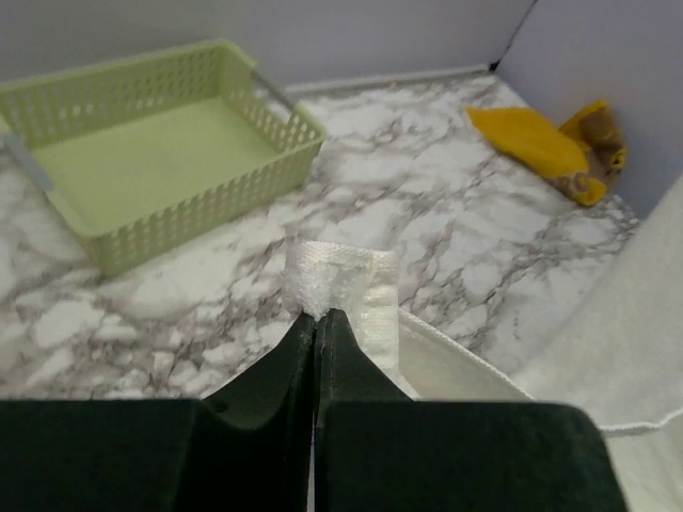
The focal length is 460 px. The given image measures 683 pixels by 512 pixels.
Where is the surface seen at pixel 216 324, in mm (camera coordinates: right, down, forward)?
(-124, 68, 458)

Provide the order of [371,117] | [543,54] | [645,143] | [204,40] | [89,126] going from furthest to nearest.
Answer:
[543,54] > [645,143] > [371,117] > [204,40] > [89,126]

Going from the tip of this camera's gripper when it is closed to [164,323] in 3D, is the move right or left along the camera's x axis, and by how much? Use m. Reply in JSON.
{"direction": "left", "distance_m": 0.163}

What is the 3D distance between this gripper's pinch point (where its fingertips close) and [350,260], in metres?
0.022

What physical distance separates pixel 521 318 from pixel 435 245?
0.139 meters

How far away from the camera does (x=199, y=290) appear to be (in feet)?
1.557

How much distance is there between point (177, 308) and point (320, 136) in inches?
9.98

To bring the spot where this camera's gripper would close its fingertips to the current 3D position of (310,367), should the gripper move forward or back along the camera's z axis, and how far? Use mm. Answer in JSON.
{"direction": "back", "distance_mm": 47}

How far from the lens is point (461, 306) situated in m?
0.558

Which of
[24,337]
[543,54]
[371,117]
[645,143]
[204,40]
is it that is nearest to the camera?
[24,337]

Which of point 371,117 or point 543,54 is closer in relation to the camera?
point 371,117

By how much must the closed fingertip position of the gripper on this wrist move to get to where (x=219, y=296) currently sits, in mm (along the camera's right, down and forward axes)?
(-119, 21, 329)

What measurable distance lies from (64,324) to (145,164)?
0.704ft

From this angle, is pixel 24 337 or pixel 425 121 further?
pixel 425 121

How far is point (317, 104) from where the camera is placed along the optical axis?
2.334 feet

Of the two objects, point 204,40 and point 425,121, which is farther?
point 425,121

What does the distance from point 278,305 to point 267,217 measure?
0.397 feet

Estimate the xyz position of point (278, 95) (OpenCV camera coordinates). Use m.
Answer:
(-0.078, -0.197, 0.571)

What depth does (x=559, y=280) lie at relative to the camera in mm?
633

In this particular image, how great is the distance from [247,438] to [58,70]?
0.618m

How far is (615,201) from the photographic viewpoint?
78.8 centimetres

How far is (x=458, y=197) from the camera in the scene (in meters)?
0.675

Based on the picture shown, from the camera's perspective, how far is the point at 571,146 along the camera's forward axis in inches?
31.39

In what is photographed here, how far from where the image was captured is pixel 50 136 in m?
0.514

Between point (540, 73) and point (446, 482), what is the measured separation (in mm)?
1026

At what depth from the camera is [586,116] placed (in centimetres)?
83.1

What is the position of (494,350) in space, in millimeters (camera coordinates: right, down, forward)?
(178, 110, 534)
